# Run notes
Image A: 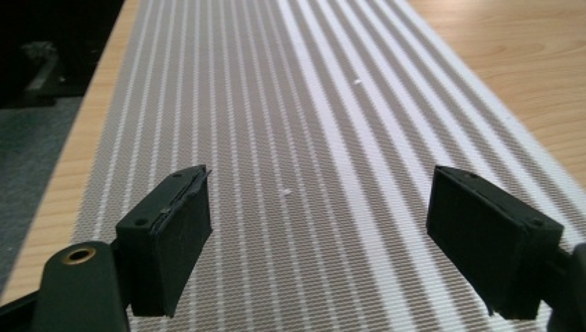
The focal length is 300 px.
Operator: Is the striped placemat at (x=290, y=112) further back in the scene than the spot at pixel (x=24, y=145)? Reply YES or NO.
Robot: NO
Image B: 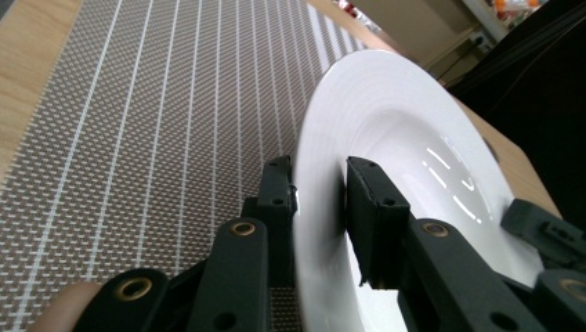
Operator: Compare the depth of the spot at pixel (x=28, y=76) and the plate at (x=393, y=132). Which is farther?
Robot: the plate at (x=393, y=132)
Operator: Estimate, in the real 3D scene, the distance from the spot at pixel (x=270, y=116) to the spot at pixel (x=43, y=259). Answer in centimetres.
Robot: ~11.8 cm
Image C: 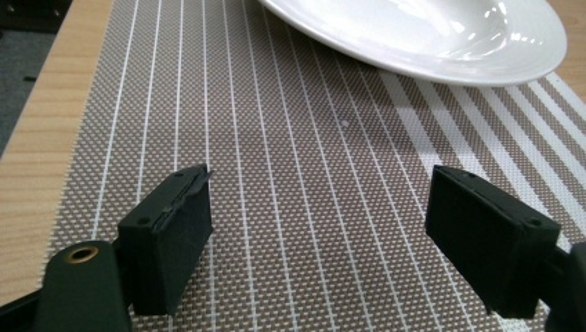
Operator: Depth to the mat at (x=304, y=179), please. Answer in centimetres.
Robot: ~12.9 cm
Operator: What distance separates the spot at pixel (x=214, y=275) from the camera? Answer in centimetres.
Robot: ~10.2 cm
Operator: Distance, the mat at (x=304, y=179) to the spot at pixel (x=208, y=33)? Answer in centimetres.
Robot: ~10.7 cm
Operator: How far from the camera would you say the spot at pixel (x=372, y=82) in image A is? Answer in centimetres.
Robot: ~24.7 cm
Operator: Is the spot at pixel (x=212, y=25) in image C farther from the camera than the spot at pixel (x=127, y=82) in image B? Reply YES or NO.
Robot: YES
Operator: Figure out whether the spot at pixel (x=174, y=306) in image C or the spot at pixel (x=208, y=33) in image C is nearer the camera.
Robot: the spot at pixel (x=174, y=306) in image C
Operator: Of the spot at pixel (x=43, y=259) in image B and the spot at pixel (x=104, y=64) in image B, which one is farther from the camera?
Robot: the spot at pixel (x=104, y=64) in image B
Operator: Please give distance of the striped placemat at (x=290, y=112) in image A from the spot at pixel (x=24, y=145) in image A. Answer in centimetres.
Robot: ~127.6 cm
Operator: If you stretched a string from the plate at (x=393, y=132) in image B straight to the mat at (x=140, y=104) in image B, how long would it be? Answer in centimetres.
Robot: ~12.7 cm
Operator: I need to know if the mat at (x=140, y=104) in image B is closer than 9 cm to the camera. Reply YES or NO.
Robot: NO
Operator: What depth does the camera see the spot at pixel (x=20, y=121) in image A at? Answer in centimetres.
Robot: ~114.1 cm
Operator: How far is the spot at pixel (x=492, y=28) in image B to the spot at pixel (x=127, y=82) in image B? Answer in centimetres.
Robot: ~210.6 cm
